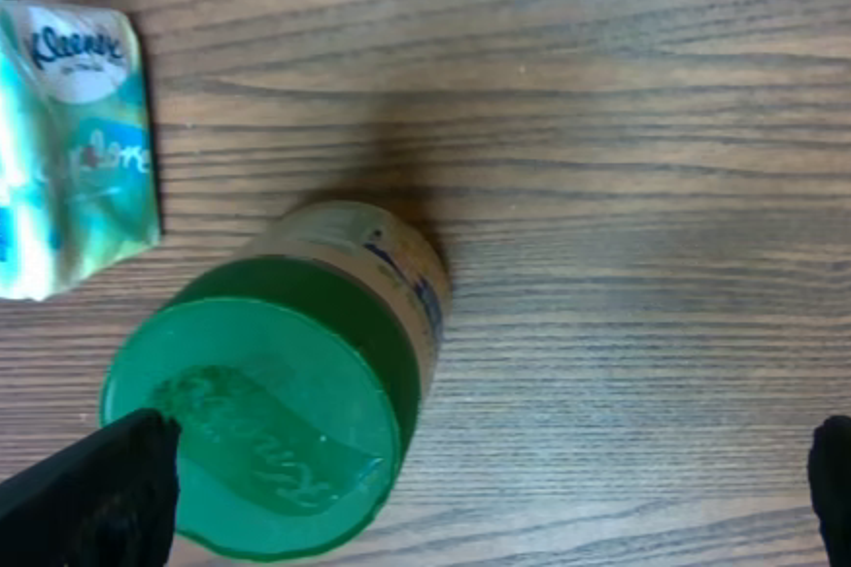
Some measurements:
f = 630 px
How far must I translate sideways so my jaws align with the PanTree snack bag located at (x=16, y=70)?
Left 0.120 meters.
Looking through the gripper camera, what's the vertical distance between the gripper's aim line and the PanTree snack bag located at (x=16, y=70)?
Up 0.040 meters.
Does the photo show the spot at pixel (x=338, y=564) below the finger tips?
Yes.
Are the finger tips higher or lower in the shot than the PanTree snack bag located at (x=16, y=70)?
Lower.
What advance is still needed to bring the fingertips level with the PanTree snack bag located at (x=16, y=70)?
0.079 meters.
